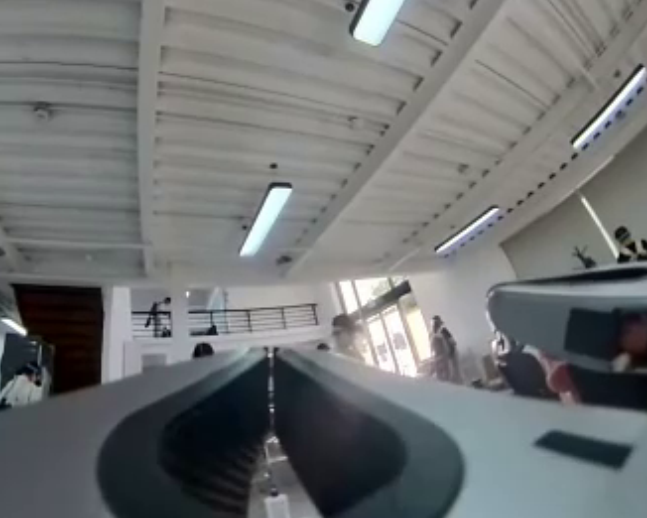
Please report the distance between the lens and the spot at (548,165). 3.95 m
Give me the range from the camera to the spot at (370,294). 7.20 m
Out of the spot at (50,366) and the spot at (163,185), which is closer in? the spot at (163,185)
